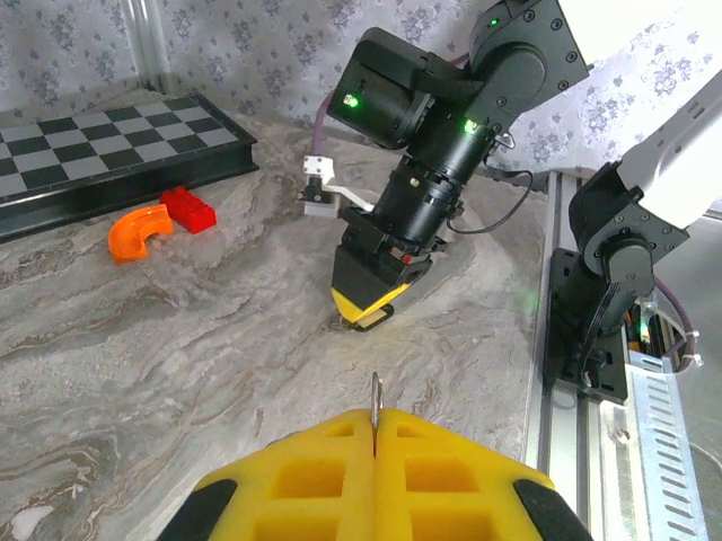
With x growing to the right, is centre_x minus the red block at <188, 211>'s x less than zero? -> No
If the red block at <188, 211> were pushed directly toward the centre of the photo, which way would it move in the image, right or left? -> Right
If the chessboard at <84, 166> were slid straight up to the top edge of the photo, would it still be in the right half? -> No
